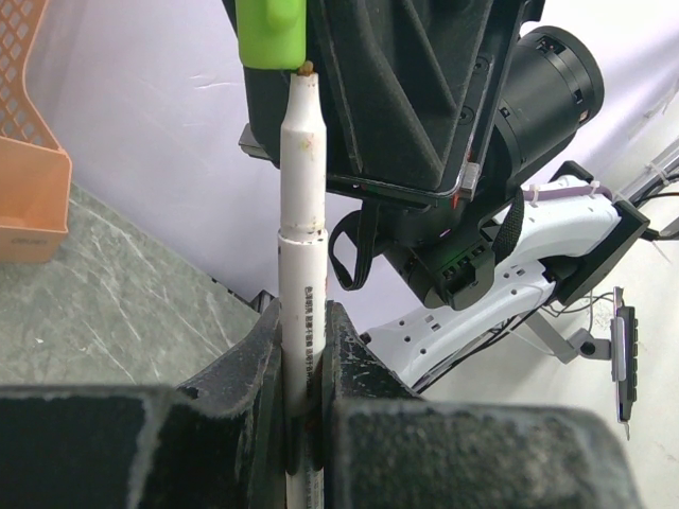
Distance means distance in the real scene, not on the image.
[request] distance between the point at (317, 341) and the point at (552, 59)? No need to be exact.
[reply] 8 in.
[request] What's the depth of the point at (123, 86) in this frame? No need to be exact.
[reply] 23 in.
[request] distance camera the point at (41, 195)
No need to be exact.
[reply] 17 in.
